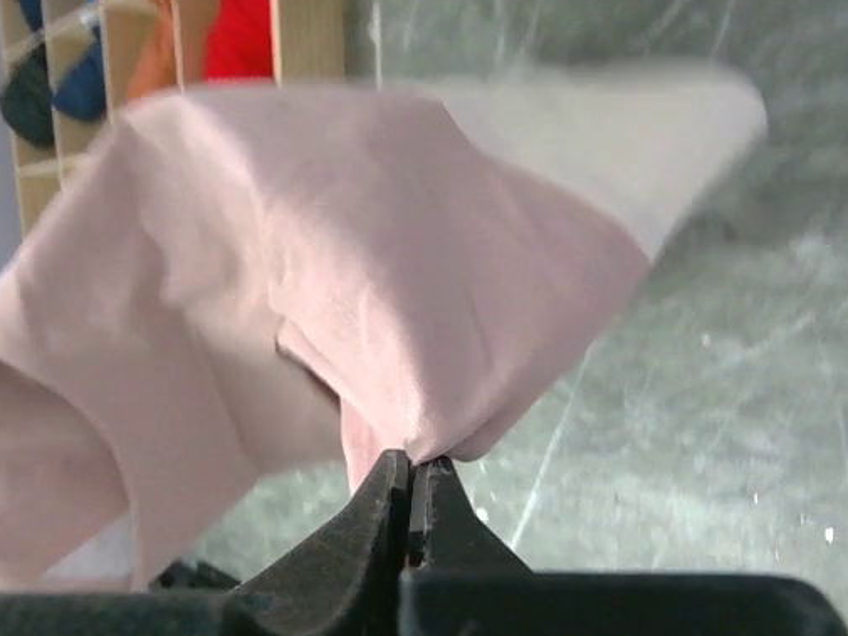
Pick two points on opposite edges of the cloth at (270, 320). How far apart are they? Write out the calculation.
Physical size ≈ 12.7 cm
Edges: (182, 94), (326, 461)
Size in pixels = √((326 − 182)² + (461 − 94)²) = 394 px
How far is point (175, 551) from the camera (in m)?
0.259
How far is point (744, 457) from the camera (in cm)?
32.0
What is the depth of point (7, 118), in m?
0.674
